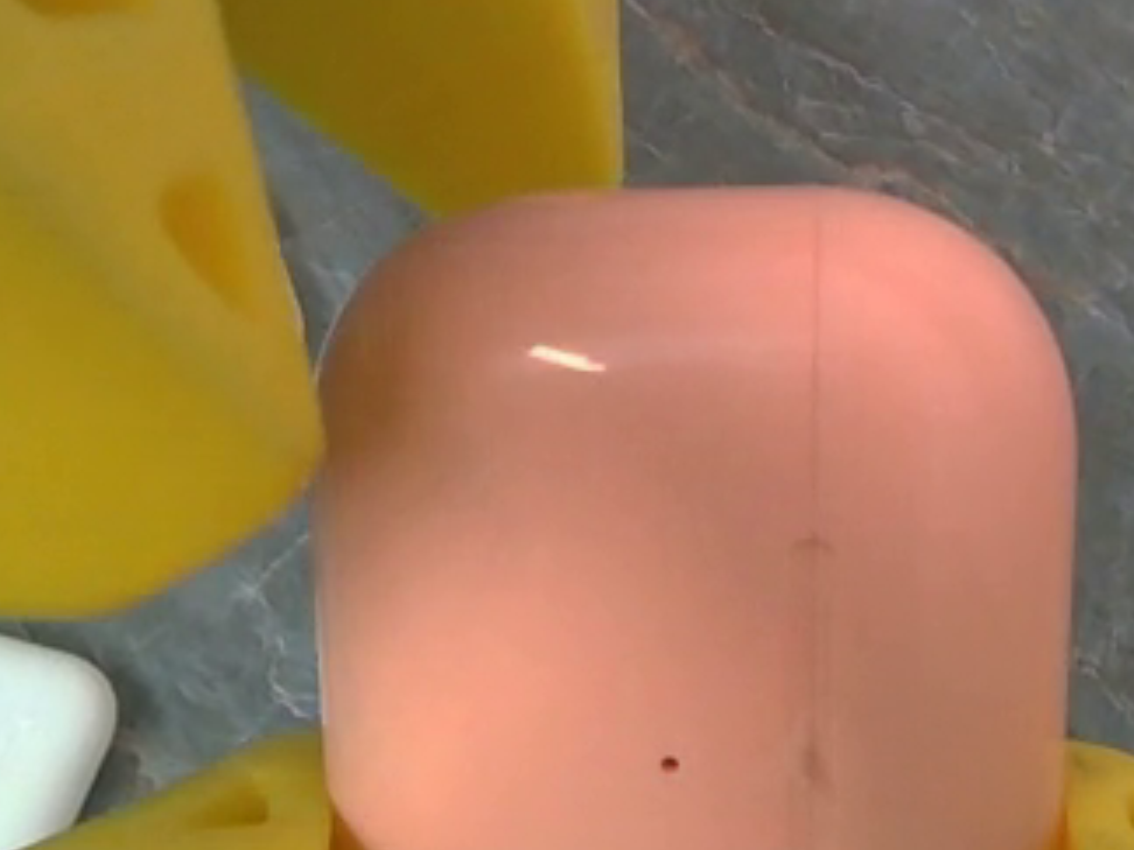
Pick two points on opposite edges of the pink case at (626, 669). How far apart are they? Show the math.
True size ≈ 4.1 cm
Opposite edges: (323, 669), (1065, 669)
Apparent size = 1065 − 323 = 742 px
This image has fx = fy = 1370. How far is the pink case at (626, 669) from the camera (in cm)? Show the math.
Depth = focal length × true size / apparent size = 1370 × 4.1 / 742 = 7.6 cm
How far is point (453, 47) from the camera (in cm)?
13.2
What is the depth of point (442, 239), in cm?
7.8
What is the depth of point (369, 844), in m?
0.076
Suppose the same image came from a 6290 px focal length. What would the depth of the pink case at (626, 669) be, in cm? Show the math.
Depth = focal length × true size / apparent size = 6290 × 4.1 / 742 = 34.8 cm
